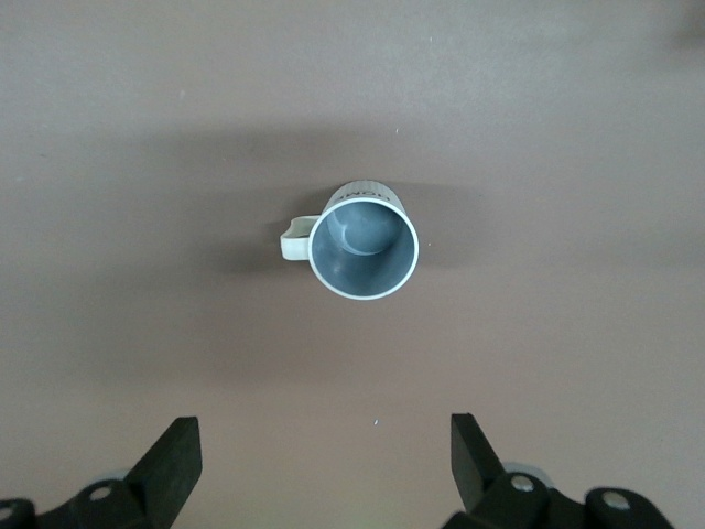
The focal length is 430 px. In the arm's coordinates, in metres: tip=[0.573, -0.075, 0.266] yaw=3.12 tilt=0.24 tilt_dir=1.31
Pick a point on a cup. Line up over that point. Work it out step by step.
Cup: pixel (360, 245)
Spot straight below the gripper: (356, 233)
Error right in the image ≈ 0.004 m
Error up in the image ≈ -0.012 m
Image right, in the arm's axes = (cos(yaw), sin(yaw)) = (cos(3.12), sin(3.12)) = (-1.000, 0.022)
Image up, in the arm's axes = (-sin(yaw), cos(yaw)) = (-0.022, -1.000)
Move = error right · image right + error up · image up = 0.004 · (-1.000, 0.022) + (-0.012) · (-0.022, -1.000) = (-0.004, 0.012) m
New position = tip + move = (0.573, -0.075) + (-0.004, 0.012) = (0.569, -0.063) m
Length of the move = √((-0.004)² + 0.012²) = 0.013 m
Lined up before moving (within 0.02 m)? 0.013 < 0.02, so yes
